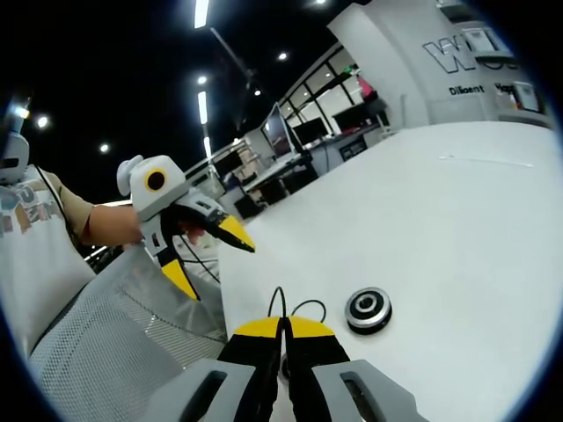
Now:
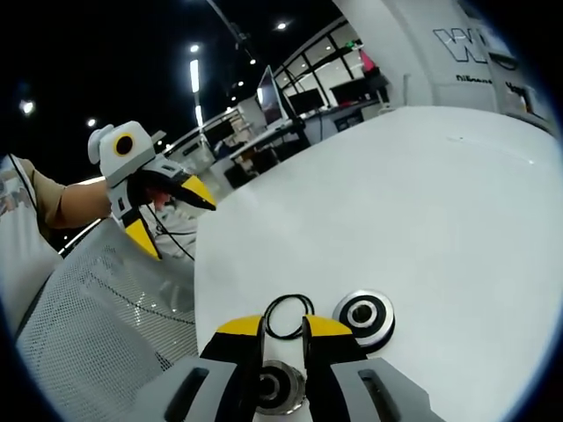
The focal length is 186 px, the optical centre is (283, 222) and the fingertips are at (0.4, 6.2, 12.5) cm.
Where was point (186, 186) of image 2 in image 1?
[224, 227]
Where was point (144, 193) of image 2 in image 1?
[177, 226]
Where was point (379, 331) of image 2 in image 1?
[377, 316]
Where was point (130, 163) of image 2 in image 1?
[163, 198]
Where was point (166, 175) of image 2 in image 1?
[202, 213]
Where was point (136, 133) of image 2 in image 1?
[168, 168]
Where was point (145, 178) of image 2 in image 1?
[178, 211]
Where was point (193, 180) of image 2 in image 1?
[230, 221]
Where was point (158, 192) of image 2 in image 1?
[192, 226]
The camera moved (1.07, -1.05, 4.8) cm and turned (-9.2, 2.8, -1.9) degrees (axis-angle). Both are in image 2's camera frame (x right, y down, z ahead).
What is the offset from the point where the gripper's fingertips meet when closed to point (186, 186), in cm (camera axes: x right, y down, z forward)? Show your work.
In image 1: (224, 227)
Lens distortion: too large to triangulate
Depth by eye ≈ 17.3 cm
Right of the camera ≈ -10.1 cm
Down from the camera ≈ -3.7 cm
Offset = (right, down, depth) − fingertips = (-10.1, -3.7, 17.3) − (0.4, 6.2, 12.5) = (-10.5, -9.9, 4.8) cm
Between the fingers? no
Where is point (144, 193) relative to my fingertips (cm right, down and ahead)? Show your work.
In image 1: (177, 226)
Lens distortion: too large to triangulate
Depth by eye ≈ 21.2 cm
Right of the camera ≈ -20.1 cm
Down from the camera ≈ -4.2 cm
Offset = (right, down, depth) − fingertips = (-20.1, -4.2, 21.2) − (0.4, 6.2, 12.5) = (-20.5, -10.4, 8.7) cm
Between the fingers? no
